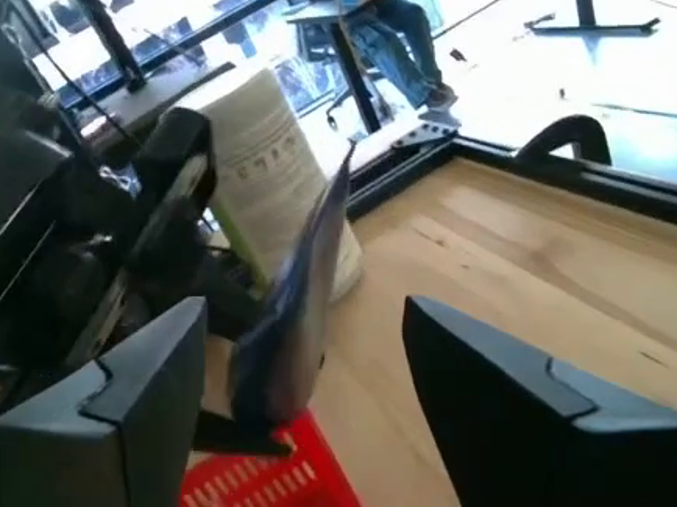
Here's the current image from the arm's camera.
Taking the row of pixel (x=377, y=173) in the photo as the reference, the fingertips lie below it.
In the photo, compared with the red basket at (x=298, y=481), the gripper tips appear higher.
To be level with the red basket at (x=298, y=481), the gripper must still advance 5.6 inches.
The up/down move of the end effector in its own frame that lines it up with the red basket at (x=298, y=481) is 8.0 inches down.
